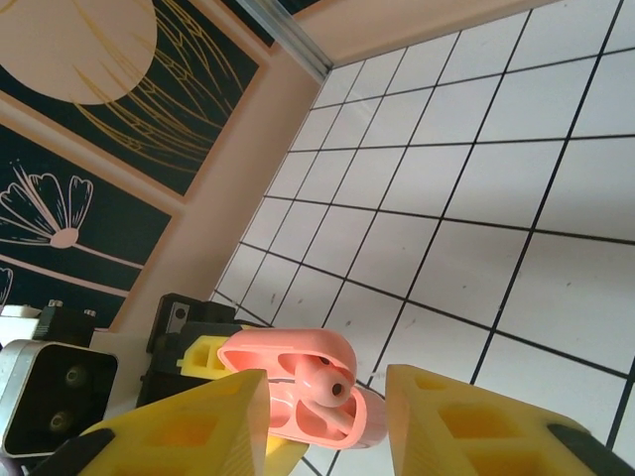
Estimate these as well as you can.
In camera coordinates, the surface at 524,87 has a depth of 43.8 centimeters.
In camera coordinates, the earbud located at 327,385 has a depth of 11.0 centimeters.
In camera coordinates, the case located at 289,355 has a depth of 12.6 centimeters.
